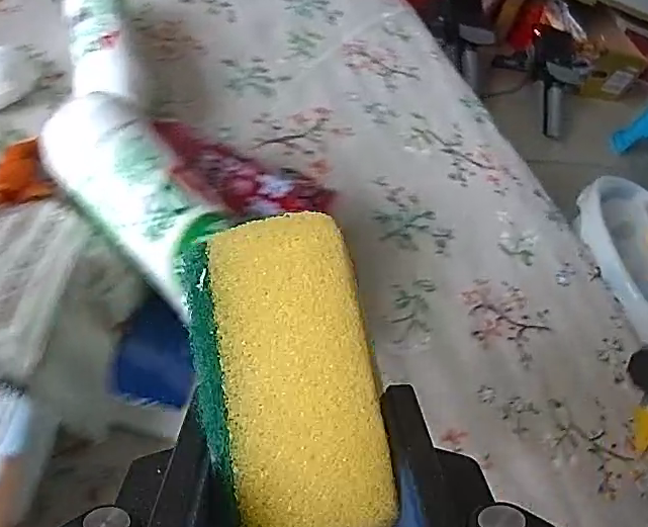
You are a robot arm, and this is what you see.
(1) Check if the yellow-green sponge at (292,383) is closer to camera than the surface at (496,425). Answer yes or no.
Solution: yes
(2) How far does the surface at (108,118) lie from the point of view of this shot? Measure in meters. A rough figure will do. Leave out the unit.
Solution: 0.20
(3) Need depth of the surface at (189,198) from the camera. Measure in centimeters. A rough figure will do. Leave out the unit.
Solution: 20
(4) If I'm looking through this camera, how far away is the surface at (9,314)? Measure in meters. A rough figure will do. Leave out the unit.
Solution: 0.16
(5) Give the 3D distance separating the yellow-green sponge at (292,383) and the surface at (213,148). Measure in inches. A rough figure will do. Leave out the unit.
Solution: 6
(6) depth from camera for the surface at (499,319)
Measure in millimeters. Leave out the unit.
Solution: 310
